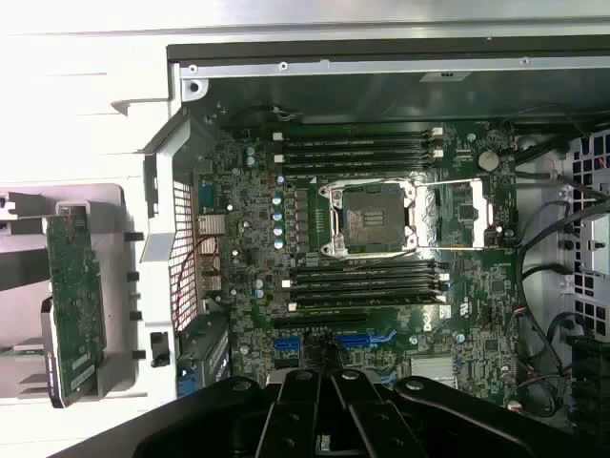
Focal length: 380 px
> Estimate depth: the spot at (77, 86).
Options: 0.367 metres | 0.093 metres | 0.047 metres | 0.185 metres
0.367 metres
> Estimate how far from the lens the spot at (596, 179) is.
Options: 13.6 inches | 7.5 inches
13.6 inches
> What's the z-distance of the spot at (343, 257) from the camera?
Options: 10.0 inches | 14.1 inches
14.1 inches
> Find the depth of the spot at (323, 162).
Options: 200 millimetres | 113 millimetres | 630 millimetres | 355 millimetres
355 millimetres
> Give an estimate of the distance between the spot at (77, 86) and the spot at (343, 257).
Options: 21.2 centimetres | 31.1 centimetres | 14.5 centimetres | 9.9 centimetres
31.1 centimetres
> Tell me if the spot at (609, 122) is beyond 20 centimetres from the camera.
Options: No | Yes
Yes
